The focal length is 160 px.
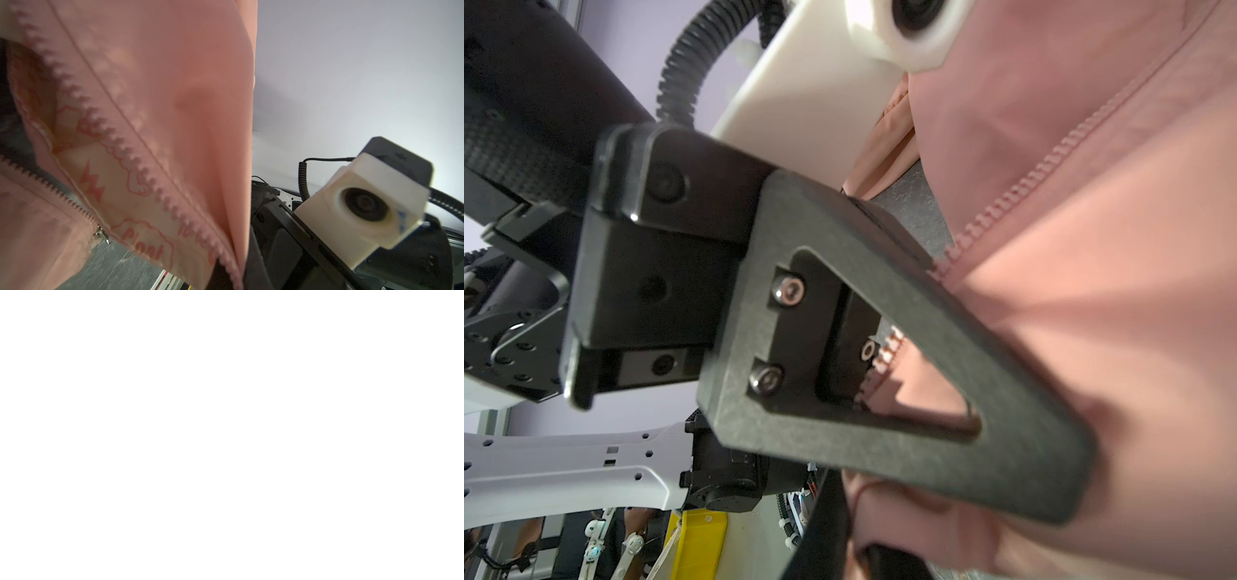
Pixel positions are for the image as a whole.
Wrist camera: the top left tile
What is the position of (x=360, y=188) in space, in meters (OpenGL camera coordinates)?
(0.068, -0.024, -0.089)

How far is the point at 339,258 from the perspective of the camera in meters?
0.119

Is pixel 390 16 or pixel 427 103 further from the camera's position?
pixel 427 103

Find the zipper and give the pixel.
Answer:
(120, 140)

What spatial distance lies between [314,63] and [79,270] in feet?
2.204

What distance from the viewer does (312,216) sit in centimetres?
12.9

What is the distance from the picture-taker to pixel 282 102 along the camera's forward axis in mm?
634

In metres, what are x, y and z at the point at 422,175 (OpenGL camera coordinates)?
(0.089, -0.015, -0.077)

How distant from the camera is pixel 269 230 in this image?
0.133 metres

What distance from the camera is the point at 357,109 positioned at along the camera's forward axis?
577mm

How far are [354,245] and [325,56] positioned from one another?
57.8 cm

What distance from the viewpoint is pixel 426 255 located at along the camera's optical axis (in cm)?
13.7

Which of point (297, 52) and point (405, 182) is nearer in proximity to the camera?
point (405, 182)

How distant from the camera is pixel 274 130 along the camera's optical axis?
69.2cm

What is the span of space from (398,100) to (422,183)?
656mm

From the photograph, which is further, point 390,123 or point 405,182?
point 390,123

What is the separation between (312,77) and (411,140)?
0.403 m

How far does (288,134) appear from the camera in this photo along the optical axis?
0.686 metres
